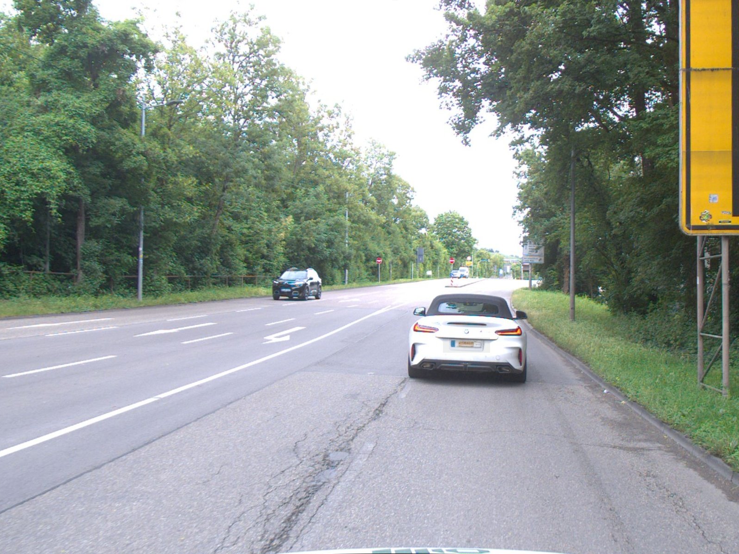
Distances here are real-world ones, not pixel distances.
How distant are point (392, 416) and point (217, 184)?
94.3ft

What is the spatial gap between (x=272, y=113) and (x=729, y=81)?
1190 inches

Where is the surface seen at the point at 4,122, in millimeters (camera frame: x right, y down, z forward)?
(-11644, -4705, 24133)

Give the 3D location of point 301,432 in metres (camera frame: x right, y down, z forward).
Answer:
(-0.67, 1.47, 7.45)

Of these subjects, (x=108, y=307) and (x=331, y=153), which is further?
(x=331, y=153)

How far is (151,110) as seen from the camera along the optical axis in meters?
30.4

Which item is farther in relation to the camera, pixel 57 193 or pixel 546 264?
pixel 546 264

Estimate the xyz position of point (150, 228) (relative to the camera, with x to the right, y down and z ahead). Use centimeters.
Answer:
(-912, -194, 3144)

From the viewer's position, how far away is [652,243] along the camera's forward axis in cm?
1665

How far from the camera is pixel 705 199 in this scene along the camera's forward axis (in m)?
9.25

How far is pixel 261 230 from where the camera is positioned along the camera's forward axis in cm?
4781

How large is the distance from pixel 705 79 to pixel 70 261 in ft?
78.6

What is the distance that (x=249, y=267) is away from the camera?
152ft

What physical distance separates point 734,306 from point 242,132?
88.1 feet

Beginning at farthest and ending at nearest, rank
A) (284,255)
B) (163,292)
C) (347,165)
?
(347,165) → (284,255) → (163,292)

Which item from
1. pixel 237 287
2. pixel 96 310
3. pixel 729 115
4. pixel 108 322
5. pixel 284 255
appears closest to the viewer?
pixel 729 115

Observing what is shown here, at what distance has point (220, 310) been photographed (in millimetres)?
29964

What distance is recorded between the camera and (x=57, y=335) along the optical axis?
17.3 metres

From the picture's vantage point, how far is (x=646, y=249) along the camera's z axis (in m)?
16.9

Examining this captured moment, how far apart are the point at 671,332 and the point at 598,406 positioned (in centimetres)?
738

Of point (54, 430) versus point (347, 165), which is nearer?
point (54, 430)

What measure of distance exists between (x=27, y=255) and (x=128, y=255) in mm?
6319

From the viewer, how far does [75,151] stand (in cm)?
2649
